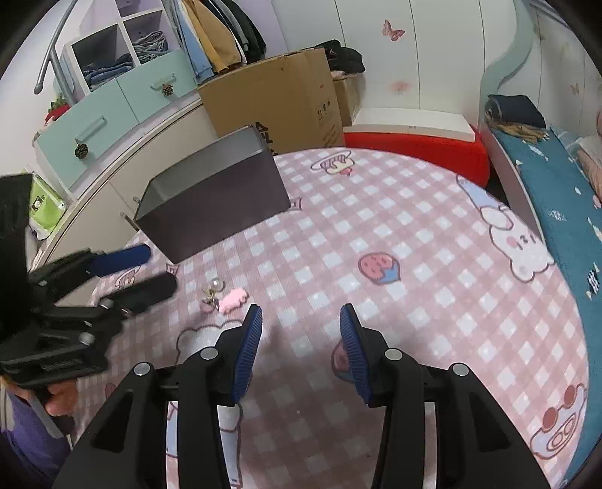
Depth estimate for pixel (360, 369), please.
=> Maybe 78 mm.
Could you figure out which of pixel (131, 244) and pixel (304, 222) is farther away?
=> It's pixel (131, 244).
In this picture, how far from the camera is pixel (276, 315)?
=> It's about 160 mm away.
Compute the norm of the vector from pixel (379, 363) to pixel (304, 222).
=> Around 154 mm, point to point.
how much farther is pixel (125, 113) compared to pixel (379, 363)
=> Roughly 481 mm farther from the camera.
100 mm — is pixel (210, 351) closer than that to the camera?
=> yes
